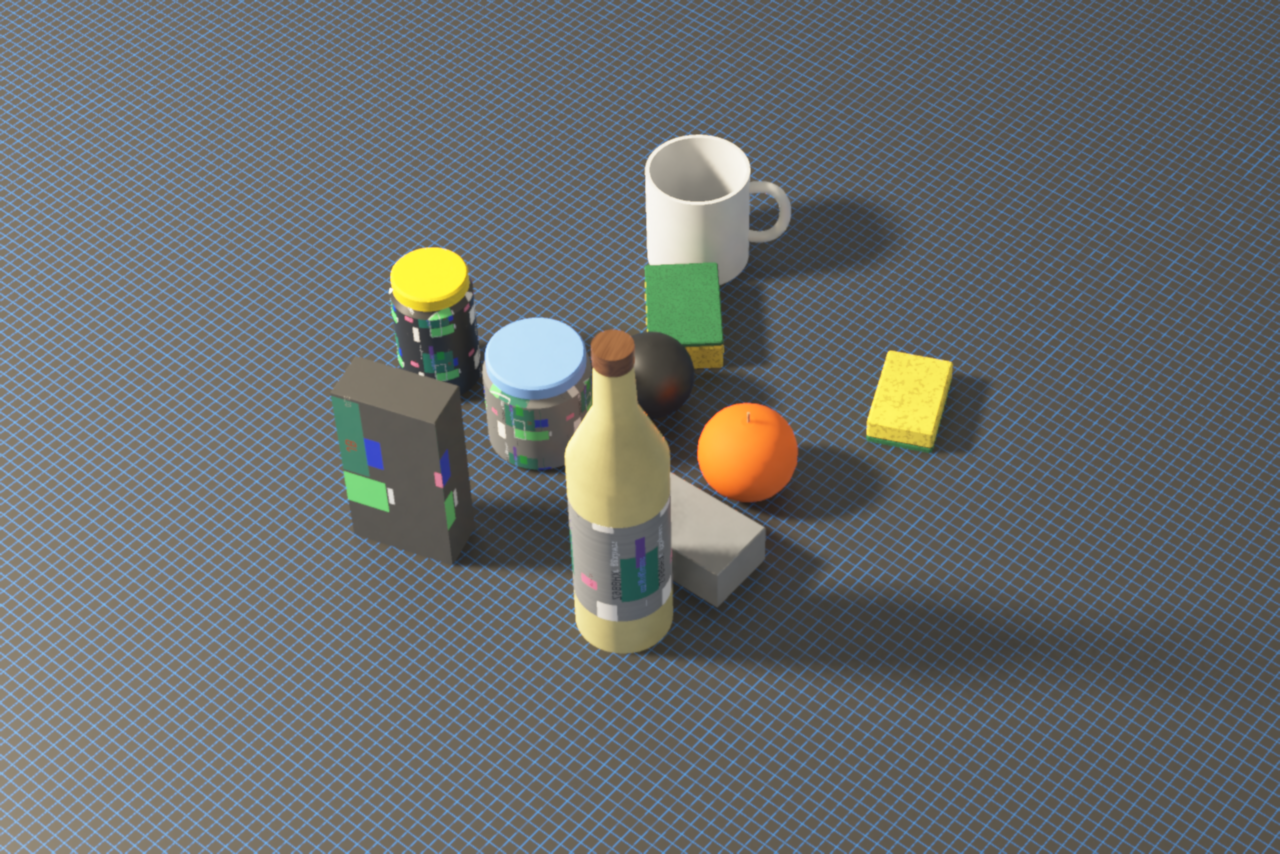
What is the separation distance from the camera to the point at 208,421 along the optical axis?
204.9cm

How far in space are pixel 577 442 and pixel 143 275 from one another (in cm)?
60.3

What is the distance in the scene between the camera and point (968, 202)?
221.2 cm

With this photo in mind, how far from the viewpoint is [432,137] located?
229.0 cm

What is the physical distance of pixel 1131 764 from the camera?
1.794 m

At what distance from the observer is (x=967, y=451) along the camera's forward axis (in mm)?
2007

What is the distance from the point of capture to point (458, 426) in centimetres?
186.2

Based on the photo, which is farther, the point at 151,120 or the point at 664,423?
the point at 151,120

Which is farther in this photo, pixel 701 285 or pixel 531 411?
pixel 701 285

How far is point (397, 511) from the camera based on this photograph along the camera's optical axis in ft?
6.276

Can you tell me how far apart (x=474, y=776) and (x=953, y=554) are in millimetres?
425

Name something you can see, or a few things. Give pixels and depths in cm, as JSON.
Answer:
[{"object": "sponge", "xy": [909, 402], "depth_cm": 201.1}, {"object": "bottle", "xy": [619, 510], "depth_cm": 174.9}]

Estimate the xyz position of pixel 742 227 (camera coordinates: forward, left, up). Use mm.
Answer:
(2120, -89, 174)

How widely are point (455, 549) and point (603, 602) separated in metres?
0.160

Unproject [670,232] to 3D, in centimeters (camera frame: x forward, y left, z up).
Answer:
(210.5, -2.6, 16.9)

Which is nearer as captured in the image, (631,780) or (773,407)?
(631,780)

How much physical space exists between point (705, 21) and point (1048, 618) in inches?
31.16

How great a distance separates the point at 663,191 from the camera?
2.159 metres
